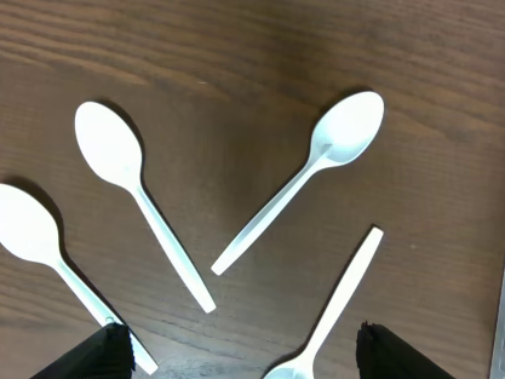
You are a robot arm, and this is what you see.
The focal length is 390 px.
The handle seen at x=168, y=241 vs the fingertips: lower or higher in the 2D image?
higher
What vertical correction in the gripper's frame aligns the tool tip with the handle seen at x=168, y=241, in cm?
down by 7.2 centimetres
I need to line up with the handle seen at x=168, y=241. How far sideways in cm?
left by 5.0 centimetres
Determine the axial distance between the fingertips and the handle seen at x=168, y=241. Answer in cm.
16.7 centimetres
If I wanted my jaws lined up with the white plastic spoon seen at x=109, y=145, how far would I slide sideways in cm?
left by 9.1 centimetres
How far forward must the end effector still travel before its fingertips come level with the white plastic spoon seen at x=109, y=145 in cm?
19.4 centimetres
